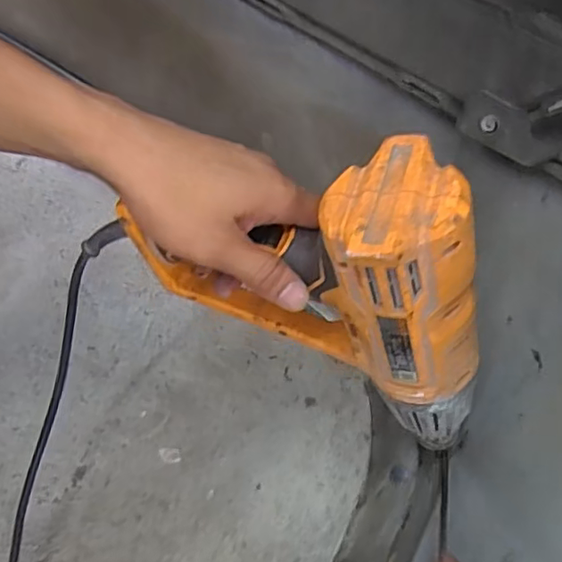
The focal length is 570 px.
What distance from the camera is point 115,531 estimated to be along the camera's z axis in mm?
501

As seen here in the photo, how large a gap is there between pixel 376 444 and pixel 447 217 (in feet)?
0.89

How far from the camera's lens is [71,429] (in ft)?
1.77

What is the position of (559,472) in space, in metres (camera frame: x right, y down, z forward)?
(0.199, 0.136, 0.409)

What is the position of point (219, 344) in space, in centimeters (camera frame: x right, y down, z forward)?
(-6.4, 6.6, 59.0)

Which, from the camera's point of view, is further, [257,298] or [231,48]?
[231,48]

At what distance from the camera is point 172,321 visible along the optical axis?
601 millimetres

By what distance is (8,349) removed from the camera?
1.924ft

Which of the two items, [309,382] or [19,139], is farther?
[309,382]

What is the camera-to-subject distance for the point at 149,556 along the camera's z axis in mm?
493

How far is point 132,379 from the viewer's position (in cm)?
56.3

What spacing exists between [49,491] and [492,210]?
44.0 centimetres

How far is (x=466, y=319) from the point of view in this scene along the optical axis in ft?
1.02

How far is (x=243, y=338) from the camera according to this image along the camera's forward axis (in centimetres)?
59.0

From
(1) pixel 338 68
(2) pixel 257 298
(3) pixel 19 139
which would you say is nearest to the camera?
(3) pixel 19 139

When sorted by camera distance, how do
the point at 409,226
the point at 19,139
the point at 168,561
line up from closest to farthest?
the point at 409,226, the point at 19,139, the point at 168,561

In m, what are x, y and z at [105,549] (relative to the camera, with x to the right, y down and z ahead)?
(-0.152, 0.234, 0.498)

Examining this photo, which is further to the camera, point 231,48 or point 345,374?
point 345,374

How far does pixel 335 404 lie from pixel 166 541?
193mm

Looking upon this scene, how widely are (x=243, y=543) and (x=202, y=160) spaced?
1.141 feet

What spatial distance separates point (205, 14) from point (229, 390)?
0.34 meters

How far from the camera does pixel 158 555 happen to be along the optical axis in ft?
1.61

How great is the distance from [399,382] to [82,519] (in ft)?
1.07
